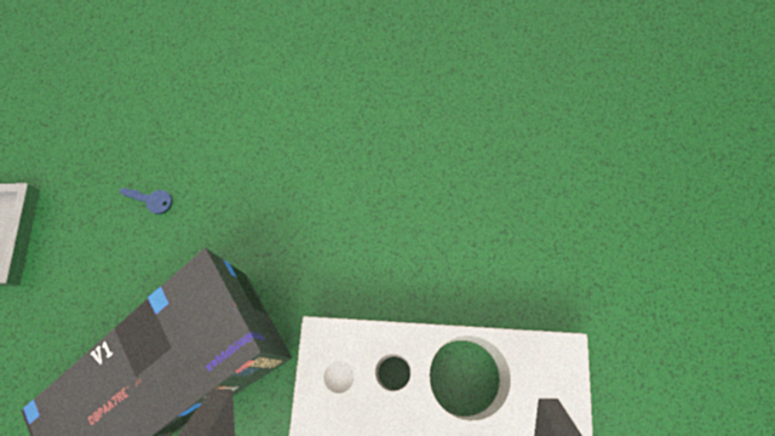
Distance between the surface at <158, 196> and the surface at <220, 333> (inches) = 6.1
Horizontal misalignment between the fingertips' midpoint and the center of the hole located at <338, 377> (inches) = 1.5
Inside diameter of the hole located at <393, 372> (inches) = 0.9
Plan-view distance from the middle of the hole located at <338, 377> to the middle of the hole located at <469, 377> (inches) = 3.2
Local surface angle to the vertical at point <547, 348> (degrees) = 90
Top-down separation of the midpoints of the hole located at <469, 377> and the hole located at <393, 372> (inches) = 1.9
